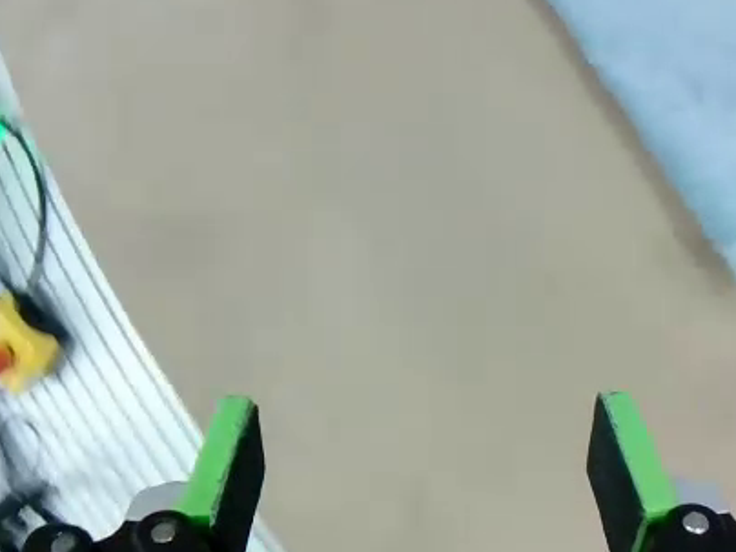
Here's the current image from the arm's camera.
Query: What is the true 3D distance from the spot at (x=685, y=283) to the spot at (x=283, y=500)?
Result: It's about 28.5 centimetres.
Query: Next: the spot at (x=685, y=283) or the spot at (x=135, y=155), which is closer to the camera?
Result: The spot at (x=685, y=283) is the nearer one.
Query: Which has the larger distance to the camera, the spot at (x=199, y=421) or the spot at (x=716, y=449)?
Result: Looks like the spot at (x=199, y=421).
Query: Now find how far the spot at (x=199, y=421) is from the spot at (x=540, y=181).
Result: Around 27.3 centimetres.
